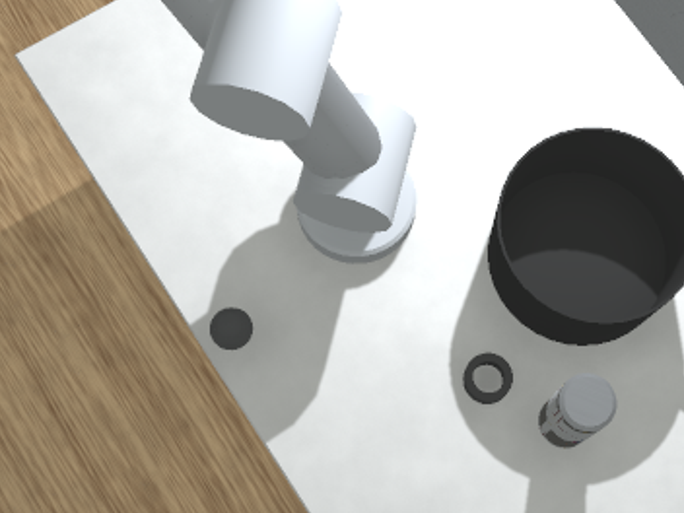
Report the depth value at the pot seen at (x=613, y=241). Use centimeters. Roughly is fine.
117 centimeters.

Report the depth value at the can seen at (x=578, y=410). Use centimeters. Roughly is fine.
99 centimeters.

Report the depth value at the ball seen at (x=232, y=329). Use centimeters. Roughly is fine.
111 centimeters.

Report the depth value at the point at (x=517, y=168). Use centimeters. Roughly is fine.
108 centimeters.

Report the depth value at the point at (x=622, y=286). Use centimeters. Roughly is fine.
115 centimeters.

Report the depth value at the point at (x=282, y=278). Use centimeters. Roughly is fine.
117 centimeters.

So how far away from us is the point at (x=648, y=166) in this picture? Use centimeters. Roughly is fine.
111 centimeters.

